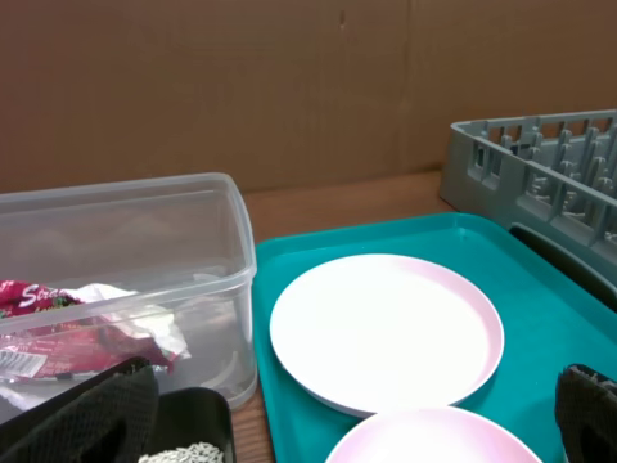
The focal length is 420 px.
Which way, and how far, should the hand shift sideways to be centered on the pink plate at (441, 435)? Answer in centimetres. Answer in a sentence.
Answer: The lateral move that lines the hand up with the pink plate at (441, 435) is 4.7 centimetres right.
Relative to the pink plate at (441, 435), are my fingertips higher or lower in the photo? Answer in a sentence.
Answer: The fingertips are higher in the photo.
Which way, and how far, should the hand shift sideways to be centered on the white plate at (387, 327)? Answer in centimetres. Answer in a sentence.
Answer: The lateral move that lines the hand up with the white plate at (387, 327) is 2.5 centimetres right.
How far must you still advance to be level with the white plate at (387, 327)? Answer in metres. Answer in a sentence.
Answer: The fingertips would draw level with the white plate at (387, 327) after a forward move of 0.215 metres.
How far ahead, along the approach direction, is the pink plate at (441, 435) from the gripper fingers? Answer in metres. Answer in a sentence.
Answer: In the pointing direction, the distance still to close between the jaws and the pink plate at (441, 435) is 0.089 metres.
